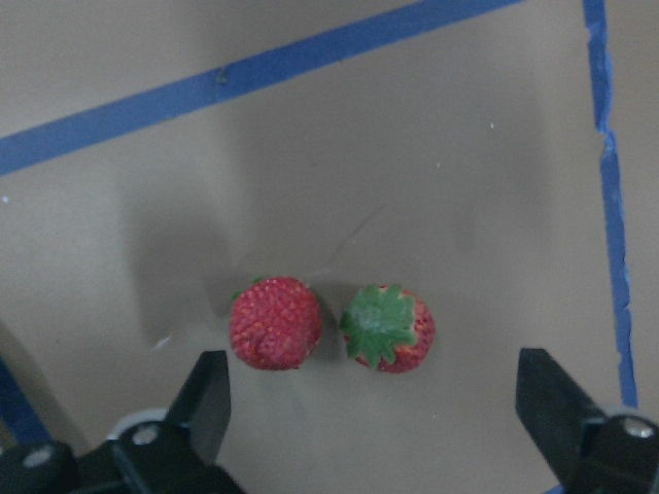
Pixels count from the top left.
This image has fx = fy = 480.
Between point (158,204) and point (241,170), what's the distance?
(1) 1.3 cm (2) 0.6 cm (3) 2.9 cm (4) 0.3 cm
Answer: (3) 2.9 cm
Does the gap between the lens and point (241,170) exceed 10 cm?
(1) No (2) Yes
Answer: (2) Yes
how much deeper in the frame is point (560,283) than point (136,35)
(1) 7.1 cm (2) 3.7 cm (3) 1.9 cm (4) 1.0 cm
Answer: (1) 7.1 cm
Guess how far point (243,47) is from the lens.
(1) 15.0 cm (2) 21.2 cm
Answer: (1) 15.0 cm
depth of point (45,124)
(1) 9.4 cm (2) 14.1 cm
Answer: (2) 14.1 cm
How far is point (139,446) located from point (136,35)?
(1) 6.5 cm (2) 19.6 cm (3) 11.3 cm (4) 33.8 cm
Answer: (3) 11.3 cm
i need the depth for point (158,204)
(1) 15.5 cm (2) 25.0 cm
Answer: (1) 15.5 cm
How far is point (139,446) from me, looking through this camera?
(1) 2.5 cm (2) 9.5 cm (3) 4.9 cm (4) 18.5 cm
Answer: (2) 9.5 cm
